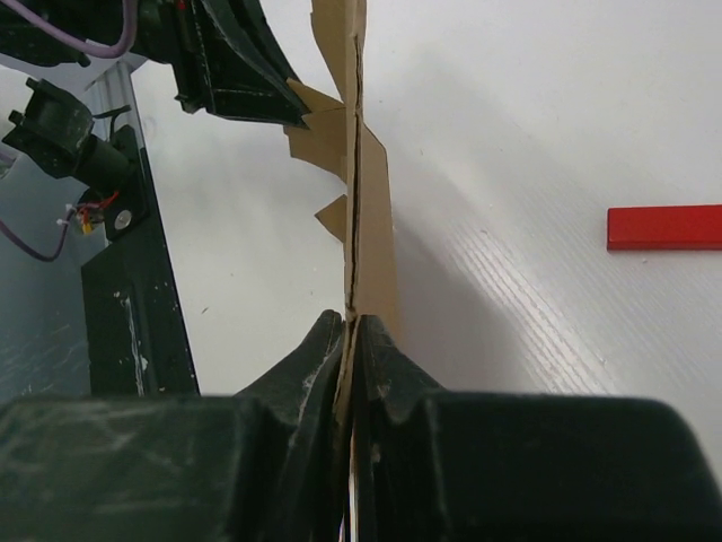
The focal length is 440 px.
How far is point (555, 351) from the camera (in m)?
0.309
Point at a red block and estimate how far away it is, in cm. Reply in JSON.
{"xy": [663, 227], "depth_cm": 29.9}
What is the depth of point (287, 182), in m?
0.484
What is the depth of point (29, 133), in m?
0.479
